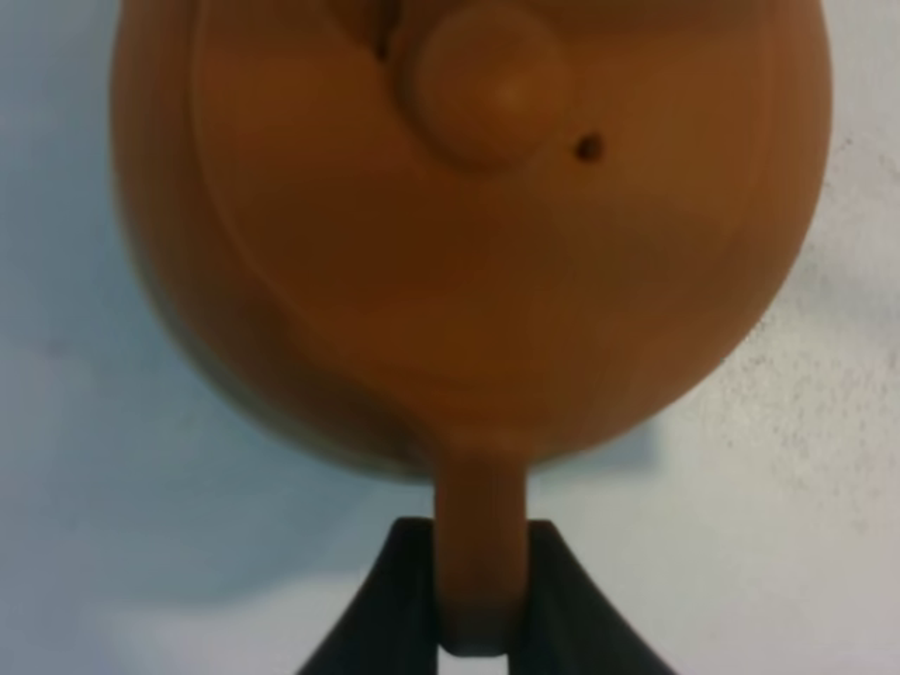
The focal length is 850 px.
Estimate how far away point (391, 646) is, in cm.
8.7
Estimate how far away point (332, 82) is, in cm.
10.6
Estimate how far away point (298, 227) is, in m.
0.104
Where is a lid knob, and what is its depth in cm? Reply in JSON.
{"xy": [485, 86], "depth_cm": 10.5}
